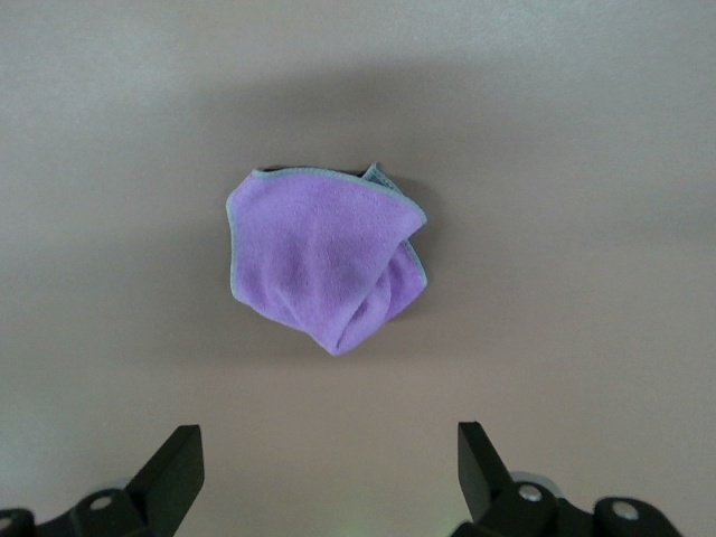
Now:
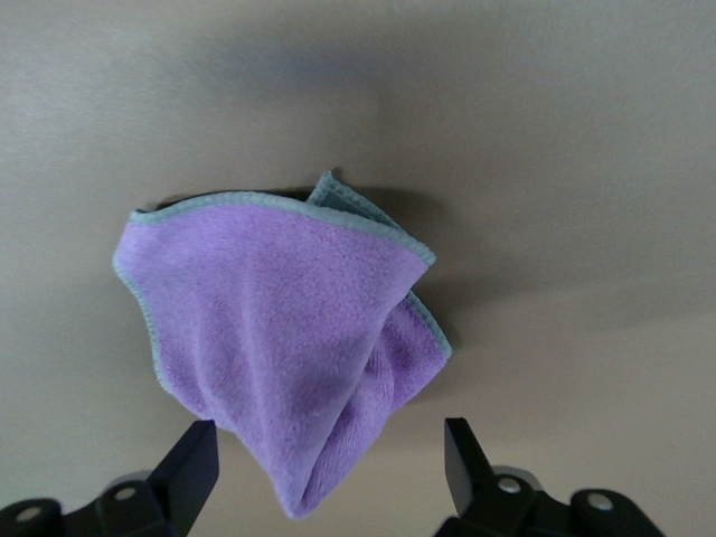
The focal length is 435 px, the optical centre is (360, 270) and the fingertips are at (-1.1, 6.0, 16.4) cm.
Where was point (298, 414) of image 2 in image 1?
[343, 292]
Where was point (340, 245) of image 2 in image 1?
[379, 202]
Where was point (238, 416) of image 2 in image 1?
[297, 302]
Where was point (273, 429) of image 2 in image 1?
[326, 299]
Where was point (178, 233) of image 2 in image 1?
[275, 187]
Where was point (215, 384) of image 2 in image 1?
[283, 282]
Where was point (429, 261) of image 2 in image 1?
[423, 220]
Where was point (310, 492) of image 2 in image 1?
[341, 343]
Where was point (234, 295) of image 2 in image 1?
[303, 230]
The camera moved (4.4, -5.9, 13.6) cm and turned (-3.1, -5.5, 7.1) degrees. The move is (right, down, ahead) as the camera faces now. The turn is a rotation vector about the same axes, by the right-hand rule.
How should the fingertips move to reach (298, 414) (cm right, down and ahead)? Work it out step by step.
Match in image 1: (343, 292)
Lens distortion: small
Without the rotation = (343, 292) rotated by (3.1, 5.5, -7.1) degrees = (386, 268)
Parallax in y = 268 - 414 = -146 px
Pixels from centre = 268 - 270 = -2 px
Depth = (focal length * move down - pixels from centre * move ahead) / parallax = (435 * (-5.9) - (-2) * 13.6) / (-146) = (-2566.5 - (-27.2)) / (-146) = -2539.3 / (-146) = 17.4 cm
Right of the camera = (x - centre x) * depth / focal length = (298 - 360) * 17.4 / 435 = -2.5 cm
Down from the camera = (y - centre y) * depth / focal length = (414 - 270) * 17.4 / 435 = 5.8 cm
From the fingertips = (right, down, depth) - fingertips = (-2.5, 5.8, 17.4) - (-1.1, 6.0, 16.4) = (-1.4, -0.2, 1.0) cm
Between the fingers? maybe
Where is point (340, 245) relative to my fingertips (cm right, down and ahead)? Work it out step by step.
Match in image 1: (379, 202)
Lens distortion: small
Without the rotation = (379, 202) rotated by (3.1, 5.5, -7.1) degrees = (411, 173)
Parallax in y = 173 - 245 = -72 px
Pixels from centre = 173 - 270 = -97 px
Depth = (focal length * move down - pixels from centre * move ahead) / parallax = (435 * (-5.9) - (-97) * 13.6) / (-72) = (-2566.5 - (-1319.2)) / (-72) = -1247.3 / (-72) = 17.3 cm
Right of the camera = (x - centre x) * depth / focal length = (340 - 360) * 17.3 / 435 = -0.8 cm
Down from the camera = (y - centre y) * depth / focal length = (245 - 270) * 17.3 / 435 = -1.0 cm
From the fingertips = (right, down, depth) - fingertips = (-0.8, -1.0, 17.3) - (-1.1, 6.0, 16.4) = (0.3, -7.0, 0.9) cm
Between the fingers? no
